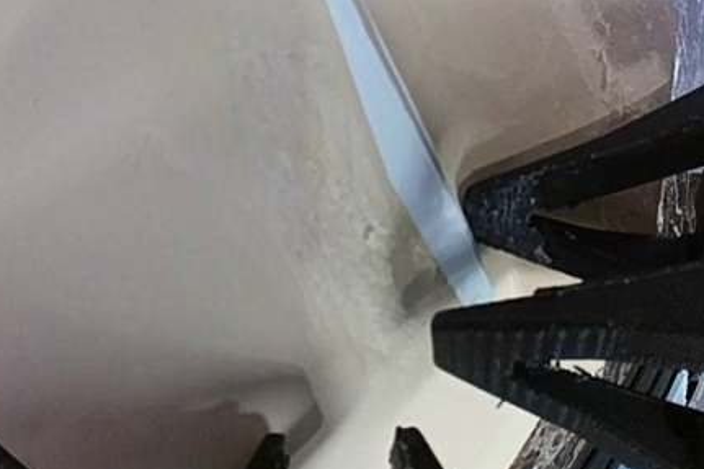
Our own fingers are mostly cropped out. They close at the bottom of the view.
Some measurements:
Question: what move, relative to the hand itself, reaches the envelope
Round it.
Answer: 4 cm to the left, 7 cm up and 1 cm forward in the hand's frame.

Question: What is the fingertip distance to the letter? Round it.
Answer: It measures 7 cm.

